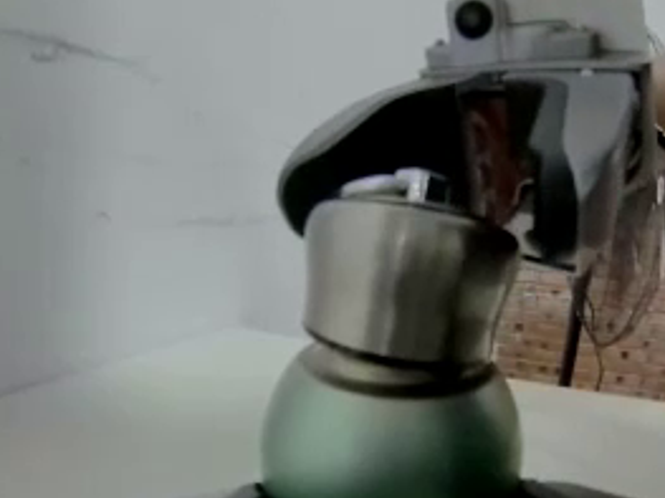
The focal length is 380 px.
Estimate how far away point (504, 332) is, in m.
1.560
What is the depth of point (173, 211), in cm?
36.8
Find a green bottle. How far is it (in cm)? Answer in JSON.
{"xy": [393, 425], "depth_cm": 8.5}
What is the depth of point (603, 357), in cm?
141.8
